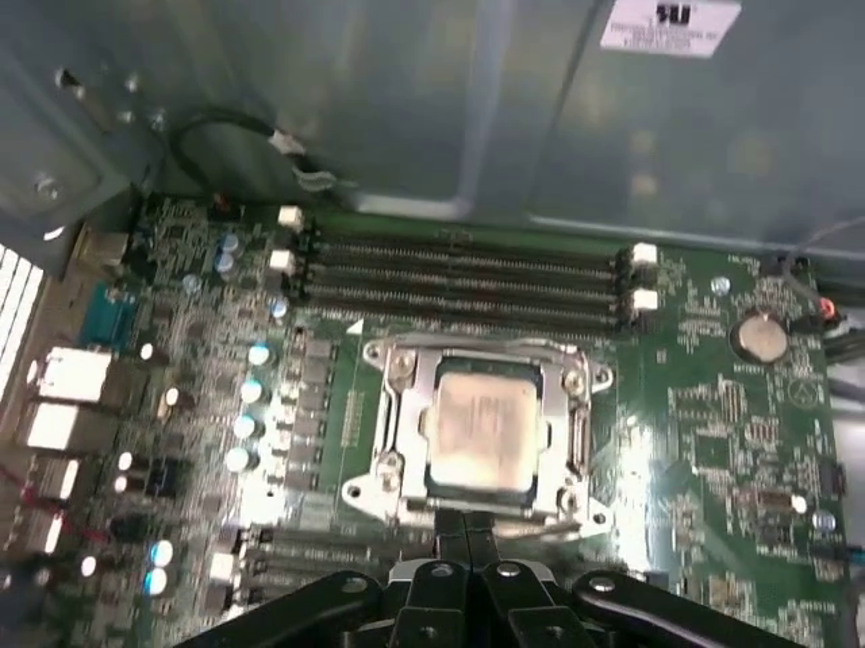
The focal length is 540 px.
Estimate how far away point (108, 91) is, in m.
0.168
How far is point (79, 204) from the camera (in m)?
0.179
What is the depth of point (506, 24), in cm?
14.1
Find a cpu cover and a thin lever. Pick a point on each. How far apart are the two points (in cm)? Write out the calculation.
Cpu cover: pixel (557, 357), depth: about 21.8 cm
Thin lever: pixel (560, 529), depth: about 20.0 cm
Gap across the image: about 6.4 cm
Depth gap = 21.8 - 20.0 = 1.8 cm
Straight-line distance = sqrt(gap across the image^2 + depth gap^2) = sqrt(6.4^2 + 1.8^2) = 6.6 cm
